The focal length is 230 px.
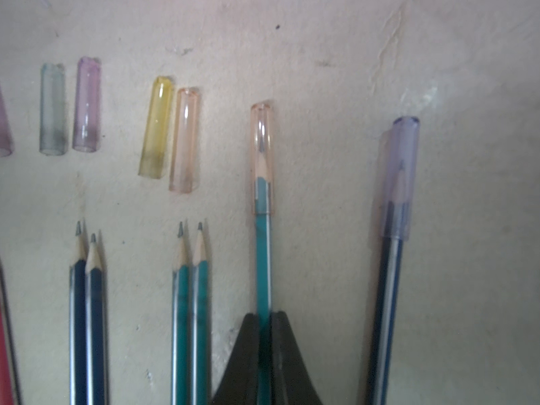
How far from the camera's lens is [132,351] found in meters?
0.109

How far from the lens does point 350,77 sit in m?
0.109

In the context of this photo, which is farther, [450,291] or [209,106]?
[209,106]

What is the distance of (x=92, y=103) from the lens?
124 millimetres

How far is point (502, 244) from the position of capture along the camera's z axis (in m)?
0.095

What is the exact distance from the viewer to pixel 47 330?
11.5cm

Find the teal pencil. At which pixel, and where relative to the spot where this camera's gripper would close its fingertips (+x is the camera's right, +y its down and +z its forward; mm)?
(263, 266), offset (-1, -23, 6)

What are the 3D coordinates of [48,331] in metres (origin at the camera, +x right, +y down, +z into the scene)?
(-0.114, 0.062, 0.115)

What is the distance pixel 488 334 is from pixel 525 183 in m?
0.059

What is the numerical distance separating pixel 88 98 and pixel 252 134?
0.096 m

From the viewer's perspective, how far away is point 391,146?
0.103m

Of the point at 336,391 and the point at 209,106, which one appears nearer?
the point at 336,391

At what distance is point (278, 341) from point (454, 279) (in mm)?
76

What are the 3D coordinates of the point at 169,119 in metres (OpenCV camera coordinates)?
(-0.050, -0.039, 0.112)

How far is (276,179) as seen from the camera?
10.8 centimetres

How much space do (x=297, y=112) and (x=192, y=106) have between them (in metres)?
0.052

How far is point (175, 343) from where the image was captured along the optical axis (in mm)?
103
